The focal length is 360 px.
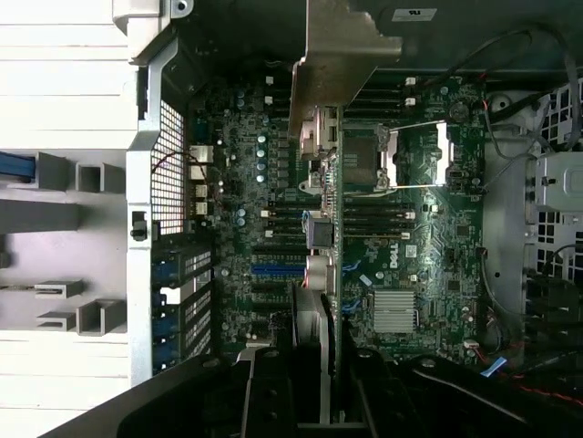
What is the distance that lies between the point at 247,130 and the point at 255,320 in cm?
20.3

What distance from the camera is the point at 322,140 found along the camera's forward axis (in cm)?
12.8

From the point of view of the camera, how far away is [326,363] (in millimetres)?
114

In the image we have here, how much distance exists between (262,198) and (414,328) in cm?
21.2

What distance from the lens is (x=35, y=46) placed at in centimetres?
40.8

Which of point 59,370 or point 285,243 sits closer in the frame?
point 285,243

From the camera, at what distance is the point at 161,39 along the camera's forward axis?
0.793 feet

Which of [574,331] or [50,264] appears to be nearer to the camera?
[574,331]

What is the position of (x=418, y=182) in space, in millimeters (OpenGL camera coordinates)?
(134, 43, -376)

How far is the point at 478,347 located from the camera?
37.4 centimetres

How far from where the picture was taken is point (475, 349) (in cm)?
37.2

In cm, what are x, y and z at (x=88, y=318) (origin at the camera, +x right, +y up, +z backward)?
(-21.5, -10.2, -37.9)

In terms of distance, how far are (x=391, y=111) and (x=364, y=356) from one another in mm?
317

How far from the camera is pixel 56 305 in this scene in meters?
0.41

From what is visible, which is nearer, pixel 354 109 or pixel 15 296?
pixel 354 109

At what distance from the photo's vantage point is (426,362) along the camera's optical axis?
0.10m

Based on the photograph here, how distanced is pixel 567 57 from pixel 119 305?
485mm
